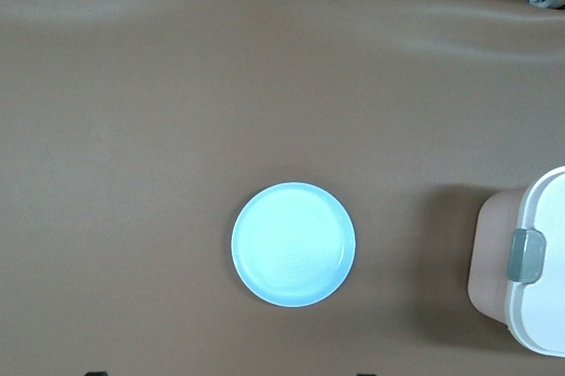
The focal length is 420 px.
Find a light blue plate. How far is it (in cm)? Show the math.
Location: (293, 234)
Opposite edges: (293, 182), (293, 306)
Size in pixels = 306 − 182 = 124 px
True size ≈ 18.6 cm
Distance = focal length × true size / size in pixels = 420 × 18.6 / 124 = 63.0 cm
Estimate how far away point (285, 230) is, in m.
0.636
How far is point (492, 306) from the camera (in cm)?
58.3
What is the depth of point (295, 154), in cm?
63.7
